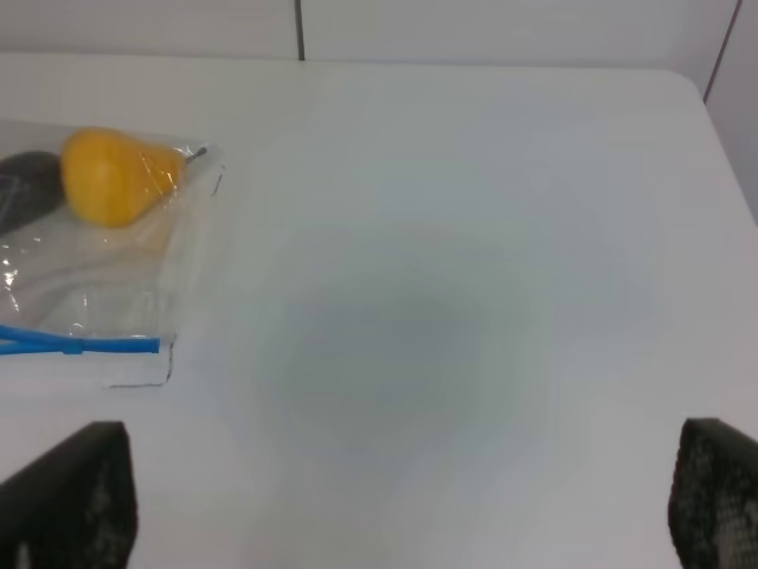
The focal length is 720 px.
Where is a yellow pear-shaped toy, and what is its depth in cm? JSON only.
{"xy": [116, 174], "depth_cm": 49.5}
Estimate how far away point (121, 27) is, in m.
0.674
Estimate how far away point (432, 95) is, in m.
0.649
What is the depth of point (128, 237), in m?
0.528
